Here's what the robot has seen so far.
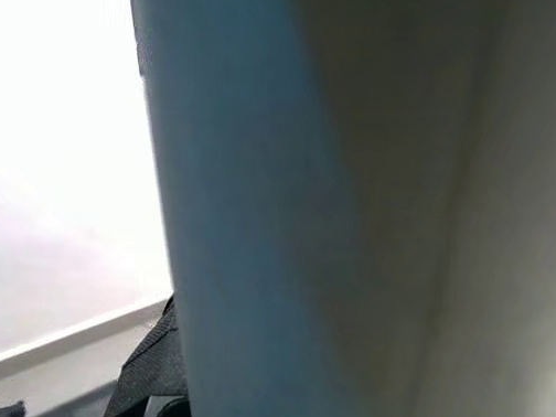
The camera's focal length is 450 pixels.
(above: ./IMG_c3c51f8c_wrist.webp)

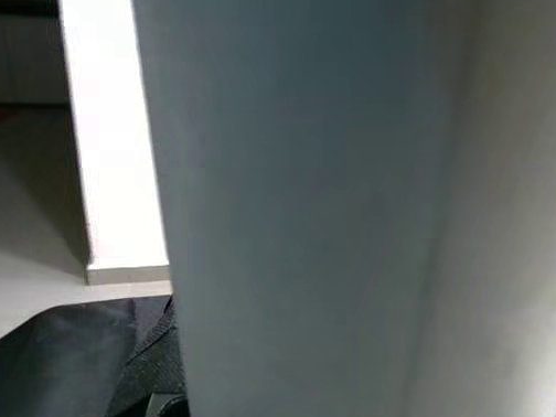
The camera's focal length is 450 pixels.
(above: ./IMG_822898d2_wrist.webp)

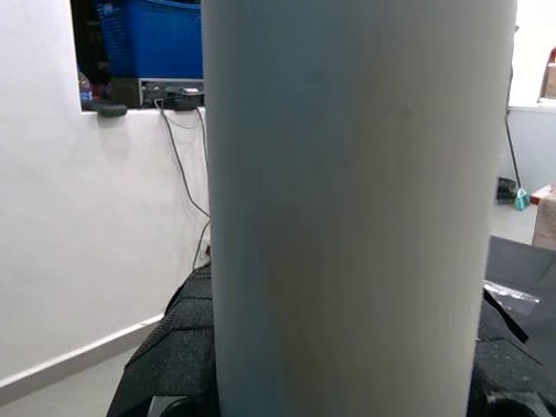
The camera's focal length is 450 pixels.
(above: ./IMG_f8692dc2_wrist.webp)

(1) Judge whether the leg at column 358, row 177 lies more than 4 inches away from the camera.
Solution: No.
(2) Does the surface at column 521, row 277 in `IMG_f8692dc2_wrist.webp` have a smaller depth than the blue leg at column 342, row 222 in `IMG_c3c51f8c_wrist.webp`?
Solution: No.
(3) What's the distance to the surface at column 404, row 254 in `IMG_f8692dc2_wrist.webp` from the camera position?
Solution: 2.2 inches.
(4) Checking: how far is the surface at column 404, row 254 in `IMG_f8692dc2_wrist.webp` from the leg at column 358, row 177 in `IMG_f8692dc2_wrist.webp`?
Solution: 0.5 inches.
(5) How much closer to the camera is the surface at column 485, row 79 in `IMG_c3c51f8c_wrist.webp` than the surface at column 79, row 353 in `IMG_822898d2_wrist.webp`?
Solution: 9.9 inches.
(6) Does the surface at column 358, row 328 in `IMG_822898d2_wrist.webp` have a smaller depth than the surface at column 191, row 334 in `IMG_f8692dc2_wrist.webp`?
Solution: Yes.
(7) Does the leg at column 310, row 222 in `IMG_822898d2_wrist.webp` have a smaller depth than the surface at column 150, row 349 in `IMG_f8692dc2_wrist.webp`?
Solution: Yes.
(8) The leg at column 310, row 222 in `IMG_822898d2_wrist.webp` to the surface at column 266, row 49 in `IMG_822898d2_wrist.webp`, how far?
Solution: 0.7 inches.
